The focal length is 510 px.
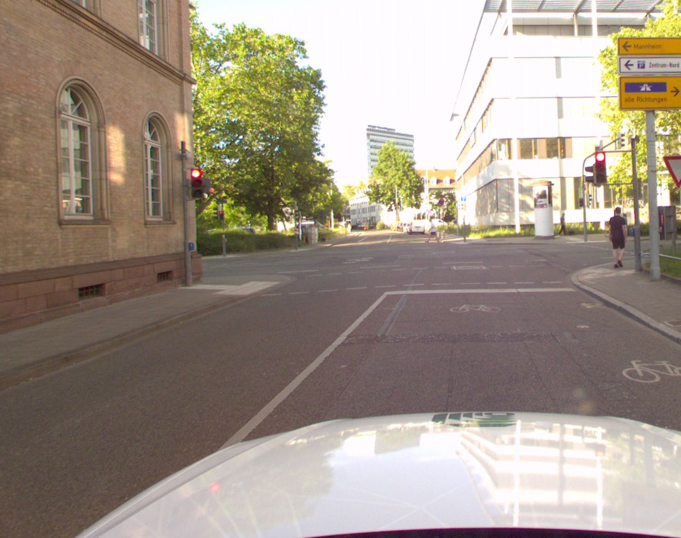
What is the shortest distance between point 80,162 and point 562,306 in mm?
10341

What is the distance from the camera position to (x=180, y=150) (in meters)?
15.5

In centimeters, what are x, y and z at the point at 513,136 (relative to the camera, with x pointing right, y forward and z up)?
(1606, 4371, 1200)

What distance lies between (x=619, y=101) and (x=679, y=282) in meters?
3.98

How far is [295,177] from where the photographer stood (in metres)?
45.4

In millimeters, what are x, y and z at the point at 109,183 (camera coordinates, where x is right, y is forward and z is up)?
(-4746, 12511, 1907)

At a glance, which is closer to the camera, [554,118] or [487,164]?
[554,118]

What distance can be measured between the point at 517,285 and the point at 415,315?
4275 mm

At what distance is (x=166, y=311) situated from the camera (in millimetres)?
11021

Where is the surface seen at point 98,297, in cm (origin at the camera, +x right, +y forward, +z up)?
(-469, 1210, -50)

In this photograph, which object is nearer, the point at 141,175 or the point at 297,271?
the point at 141,175

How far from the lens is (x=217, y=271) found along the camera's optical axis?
22.0m

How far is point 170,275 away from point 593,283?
11.0 meters

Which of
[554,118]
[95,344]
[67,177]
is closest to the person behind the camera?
[95,344]

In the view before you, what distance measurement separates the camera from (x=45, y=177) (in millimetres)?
10592

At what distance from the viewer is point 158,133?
14989 mm

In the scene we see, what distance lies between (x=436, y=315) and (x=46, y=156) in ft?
25.0

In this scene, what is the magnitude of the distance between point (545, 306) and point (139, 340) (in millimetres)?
6665

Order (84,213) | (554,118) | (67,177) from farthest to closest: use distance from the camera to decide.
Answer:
(554,118), (84,213), (67,177)

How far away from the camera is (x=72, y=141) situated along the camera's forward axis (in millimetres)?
11679

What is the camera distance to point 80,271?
11.4 metres

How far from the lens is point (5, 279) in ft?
31.7

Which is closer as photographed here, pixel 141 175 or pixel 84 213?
pixel 84 213
